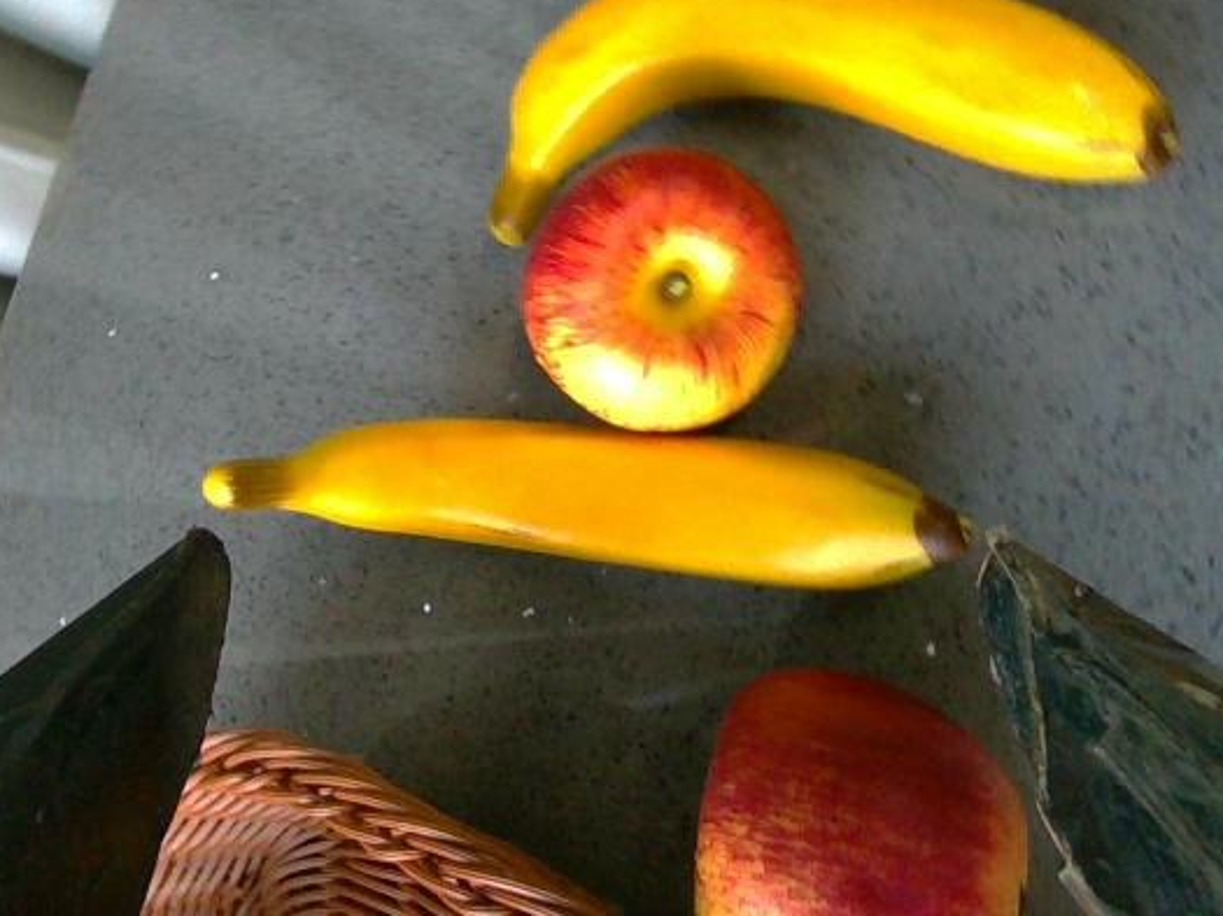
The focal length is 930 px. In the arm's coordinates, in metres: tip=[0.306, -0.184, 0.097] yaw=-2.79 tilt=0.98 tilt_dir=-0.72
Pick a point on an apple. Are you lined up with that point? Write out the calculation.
Apple: pixel (863, 800)
Going straight down, the gripper lands at: (924, 618)
Offset right in the image: about -0.002 m
Offset up in the image: about -0.037 m
Image right, in the arm's axes = (cos(yaw), sin(yaw)) = (cos(-2.79), sin(-2.79)) = (-0.939, -0.344)
Image up, in the arm's axes = (-sin(yaw), cos(yaw)) = (0.344, -0.939)
Move = offset right * image right + offset up * image up = -0.002 * (-0.939, -0.344) + (-0.037) * (0.344, -0.939) = (-0.011, 0.035) m
Target = tip + move = (0.306, -0.184) + (-0.011, 0.035) = (0.295, -0.149) m
Length of the move = sqrt((-0.011)^2 + 0.035^2) = 0.037 m
Lined up (within 0.02 m)? 0.037 >= 0.02, so no
